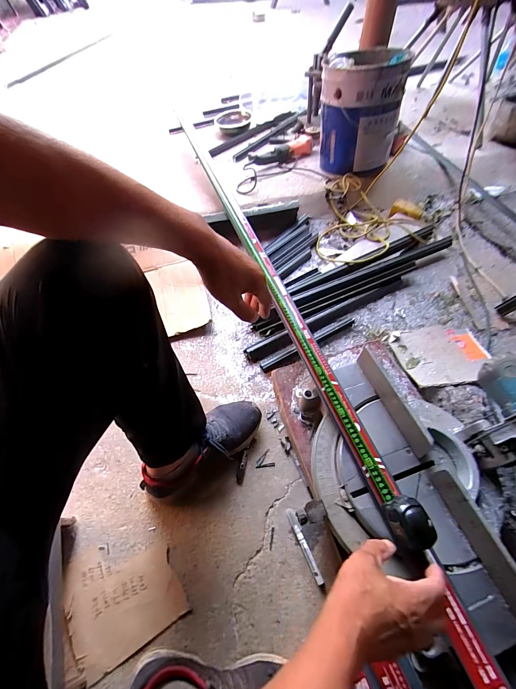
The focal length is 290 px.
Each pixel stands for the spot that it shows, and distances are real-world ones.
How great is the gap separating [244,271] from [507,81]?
2355 millimetres

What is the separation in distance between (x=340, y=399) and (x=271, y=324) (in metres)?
0.317

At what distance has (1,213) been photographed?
26.3cm

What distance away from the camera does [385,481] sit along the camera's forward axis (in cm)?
49.5

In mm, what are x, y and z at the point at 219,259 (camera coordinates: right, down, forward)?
(-50, -109, 379)

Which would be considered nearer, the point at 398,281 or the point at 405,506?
the point at 405,506

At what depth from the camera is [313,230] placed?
1.041m

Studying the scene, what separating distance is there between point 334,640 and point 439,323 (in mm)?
791

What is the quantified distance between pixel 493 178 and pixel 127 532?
5.352 ft

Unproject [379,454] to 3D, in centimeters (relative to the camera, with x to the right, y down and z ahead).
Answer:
(22.7, 20.5, 54.9)

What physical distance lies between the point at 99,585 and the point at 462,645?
58.5 cm

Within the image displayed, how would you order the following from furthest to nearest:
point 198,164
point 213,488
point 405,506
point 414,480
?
1. point 198,164
2. point 213,488
3. point 414,480
4. point 405,506

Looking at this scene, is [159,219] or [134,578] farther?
[134,578]

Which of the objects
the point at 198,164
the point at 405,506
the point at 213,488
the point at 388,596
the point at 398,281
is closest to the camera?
the point at 388,596

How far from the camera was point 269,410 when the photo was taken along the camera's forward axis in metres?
0.709

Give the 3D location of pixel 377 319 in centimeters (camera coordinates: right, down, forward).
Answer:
(34.5, -7.2, 84.7)

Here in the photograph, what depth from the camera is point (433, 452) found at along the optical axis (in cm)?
55.0

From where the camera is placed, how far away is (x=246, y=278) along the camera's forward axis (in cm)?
40.4

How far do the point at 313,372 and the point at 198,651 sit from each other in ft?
1.699

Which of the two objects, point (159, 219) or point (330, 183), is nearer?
point (159, 219)

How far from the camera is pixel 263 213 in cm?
100.0

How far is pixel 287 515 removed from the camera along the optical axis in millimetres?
591

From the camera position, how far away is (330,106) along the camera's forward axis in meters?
1.011
